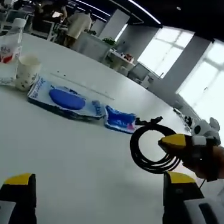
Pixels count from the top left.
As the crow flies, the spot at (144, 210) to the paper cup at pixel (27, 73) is 41 centimetres.
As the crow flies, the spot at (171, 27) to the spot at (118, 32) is 263 centimetres.
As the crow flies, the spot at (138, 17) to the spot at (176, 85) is 386 centimetres.
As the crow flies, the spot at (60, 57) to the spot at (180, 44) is 358 centimetres.
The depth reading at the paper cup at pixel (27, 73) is 24 centimetres.
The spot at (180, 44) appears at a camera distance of 288 centimetres.
